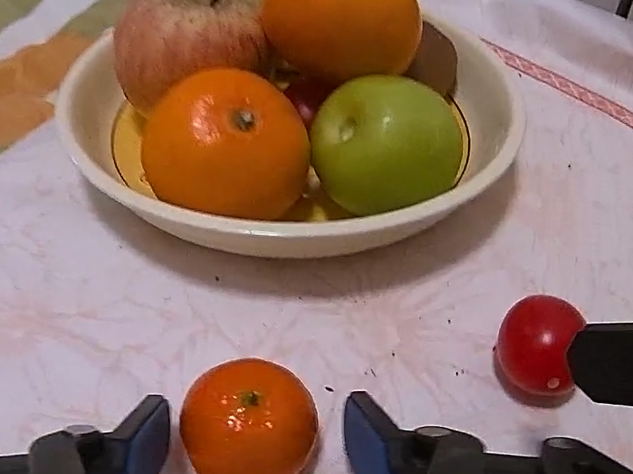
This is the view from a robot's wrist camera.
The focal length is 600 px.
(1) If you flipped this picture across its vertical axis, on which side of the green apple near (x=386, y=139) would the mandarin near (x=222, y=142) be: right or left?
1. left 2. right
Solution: 2
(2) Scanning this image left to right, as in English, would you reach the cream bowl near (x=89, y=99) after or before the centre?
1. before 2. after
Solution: 1
